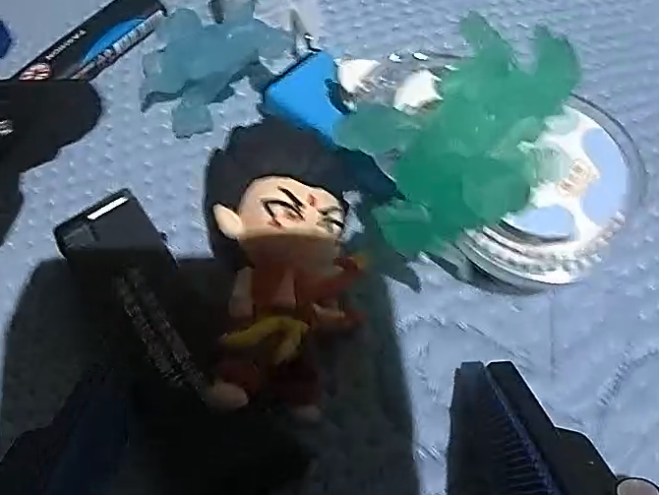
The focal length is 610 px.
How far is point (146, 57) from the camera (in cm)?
19.3
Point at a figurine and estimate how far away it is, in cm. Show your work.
Pixel: (272, 189)
Edges: (236, 270), (361, 269)
Size in the image = sqrt((361 - 236)^2 + (270 - 269)^2) = 125 px
True size ≈ 2.6 cm
Distance from the camera = focal length * true size / size in the image = 610 * 2.6 / 125 = 12.7 cm
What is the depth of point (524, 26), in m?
0.18
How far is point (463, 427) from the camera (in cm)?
11.7
